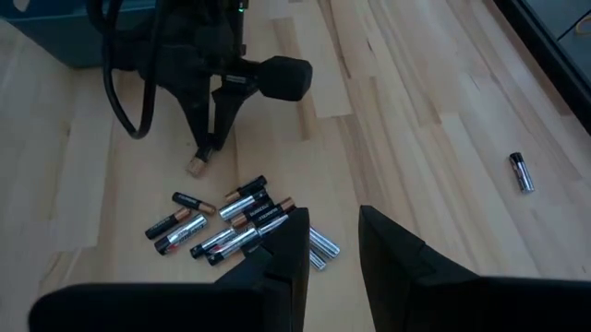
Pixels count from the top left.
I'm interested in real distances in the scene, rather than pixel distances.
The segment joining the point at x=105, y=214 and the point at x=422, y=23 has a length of 45 cm.
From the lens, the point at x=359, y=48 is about 39 cm away.
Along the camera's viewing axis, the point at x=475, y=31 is 40 cm out.
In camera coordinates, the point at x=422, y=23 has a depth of 41 cm.
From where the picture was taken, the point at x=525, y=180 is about 30 cm away.
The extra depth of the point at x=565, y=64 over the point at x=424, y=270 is 30 cm.
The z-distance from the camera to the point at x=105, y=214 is 29 cm.
